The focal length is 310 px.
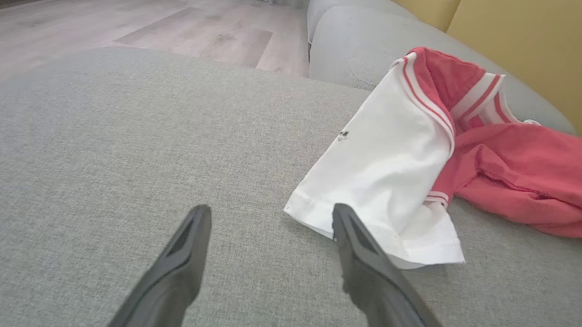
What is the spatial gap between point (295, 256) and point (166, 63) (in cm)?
33.2

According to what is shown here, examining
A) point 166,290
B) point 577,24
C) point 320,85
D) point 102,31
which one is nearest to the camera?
point 166,290

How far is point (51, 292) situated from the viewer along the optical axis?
0.142 metres

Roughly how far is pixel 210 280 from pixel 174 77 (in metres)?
0.277

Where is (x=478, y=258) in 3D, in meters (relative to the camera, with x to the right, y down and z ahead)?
(0.130, 0.066, 0.213)

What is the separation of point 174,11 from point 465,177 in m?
2.545

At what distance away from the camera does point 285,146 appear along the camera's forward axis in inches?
10.78

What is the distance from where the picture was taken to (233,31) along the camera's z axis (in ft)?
6.965

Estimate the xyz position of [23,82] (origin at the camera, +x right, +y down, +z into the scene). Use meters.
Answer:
(-0.288, -0.089, 0.309)

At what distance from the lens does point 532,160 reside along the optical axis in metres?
0.261

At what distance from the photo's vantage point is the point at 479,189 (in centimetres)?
24.3

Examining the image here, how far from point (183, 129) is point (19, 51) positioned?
1.495 meters

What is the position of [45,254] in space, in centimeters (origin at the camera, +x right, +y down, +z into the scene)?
(-13.7, 5.0, 15.5)

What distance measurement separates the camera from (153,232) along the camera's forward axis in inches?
7.02

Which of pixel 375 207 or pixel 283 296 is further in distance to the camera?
pixel 375 207

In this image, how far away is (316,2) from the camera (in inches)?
79.53

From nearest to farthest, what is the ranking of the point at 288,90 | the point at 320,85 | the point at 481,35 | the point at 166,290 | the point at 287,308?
the point at 166,290, the point at 287,308, the point at 288,90, the point at 320,85, the point at 481,35

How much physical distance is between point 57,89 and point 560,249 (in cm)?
47.5

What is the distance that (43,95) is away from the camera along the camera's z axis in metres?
0.285

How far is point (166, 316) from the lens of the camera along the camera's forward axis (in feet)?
0.213

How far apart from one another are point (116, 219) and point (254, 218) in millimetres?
87

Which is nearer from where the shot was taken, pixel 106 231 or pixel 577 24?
pixel 106 231

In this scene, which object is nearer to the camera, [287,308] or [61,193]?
[287,308]
